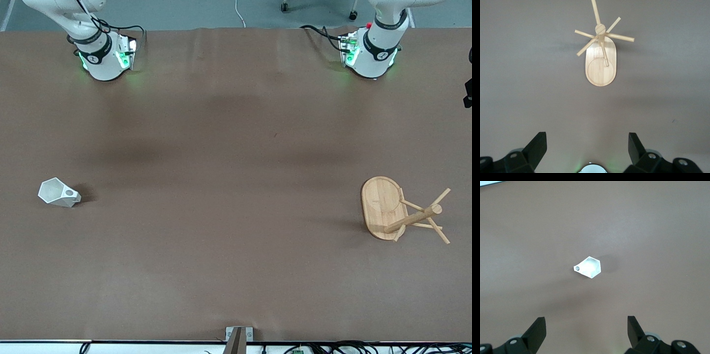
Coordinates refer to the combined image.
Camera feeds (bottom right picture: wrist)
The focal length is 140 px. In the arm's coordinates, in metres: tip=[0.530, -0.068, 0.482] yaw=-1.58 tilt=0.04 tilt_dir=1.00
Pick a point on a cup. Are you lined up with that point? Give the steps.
Cup: at (590, 267)
Where the gripper would land: (595, 272)
Error right in the image ≈ -0.022 m
Error up in the image ≈ 0.021 m
Image right, in the arm's axes = (cos(yaw), sin(yaw)) = (cos(-1.58), sin(-1.58)) = (-0.009, -1.000)
Image up, in the arm's axes = (-sin(yaw), cos(yaw)) = (1.000, -0.009)
Move = error right · image right + error up · image up = -0.022 · (-0.009, -1.000) + 0.021 · (1.000, -0.009) = (0.021, 0.022) m
Target = tip + move = (0.530, -0.068) + (0.021, 0.022) = (0.551, -0.046) m
Distance to move = √(0.021² + 0.022²) = 0.030 m
Lined up (within 0.02 m)? 0.030 ≥ 0.02, so no
